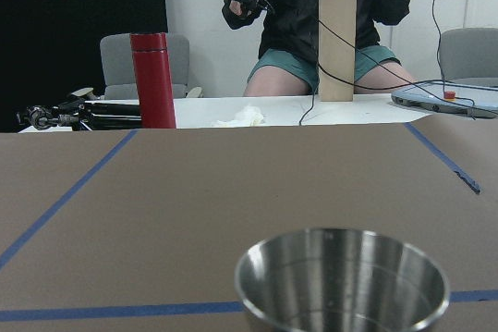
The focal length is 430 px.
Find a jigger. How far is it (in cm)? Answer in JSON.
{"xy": [343, 303], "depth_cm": 22.9}
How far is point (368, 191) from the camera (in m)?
0.43
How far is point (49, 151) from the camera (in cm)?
55.4
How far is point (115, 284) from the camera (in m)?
0.29
